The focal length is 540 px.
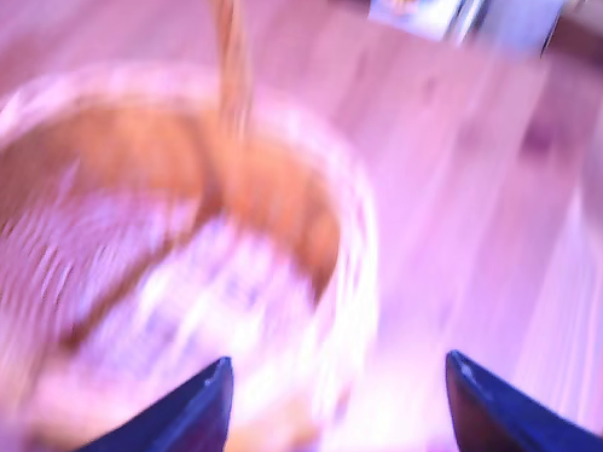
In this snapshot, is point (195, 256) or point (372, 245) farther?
point (195, 256)

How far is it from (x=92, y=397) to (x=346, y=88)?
31.9cm

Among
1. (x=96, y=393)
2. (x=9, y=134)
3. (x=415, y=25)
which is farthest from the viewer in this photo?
(x=415, y=25)

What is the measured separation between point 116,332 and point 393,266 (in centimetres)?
18.3

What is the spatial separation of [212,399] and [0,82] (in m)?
0.442

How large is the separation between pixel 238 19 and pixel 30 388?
0.170m

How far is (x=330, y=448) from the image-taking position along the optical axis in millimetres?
310

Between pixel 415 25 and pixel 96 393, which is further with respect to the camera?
pixel 415 25

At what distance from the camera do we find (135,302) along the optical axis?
1.153 feet

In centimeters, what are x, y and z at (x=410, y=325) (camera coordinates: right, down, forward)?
(7.0, 6.4, 34.5)

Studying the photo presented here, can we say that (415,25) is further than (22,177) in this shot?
Yes

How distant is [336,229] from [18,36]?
0.378 m

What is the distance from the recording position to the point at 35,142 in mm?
300

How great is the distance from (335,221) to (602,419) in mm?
204

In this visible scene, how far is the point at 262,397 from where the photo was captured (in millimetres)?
210

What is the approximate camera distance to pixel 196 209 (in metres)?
0.375

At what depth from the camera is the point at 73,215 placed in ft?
1.174

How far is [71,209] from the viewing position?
357 mm

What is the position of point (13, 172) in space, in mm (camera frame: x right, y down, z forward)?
(-153, -28, 299)

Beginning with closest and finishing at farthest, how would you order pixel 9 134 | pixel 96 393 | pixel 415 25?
pixel 96 393, pixel 9 134, pixel 415 25

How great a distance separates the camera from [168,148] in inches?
13.18

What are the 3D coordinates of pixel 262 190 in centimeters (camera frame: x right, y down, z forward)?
(-2.3, -2.2, 33.4)

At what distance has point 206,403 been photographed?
0.357ft
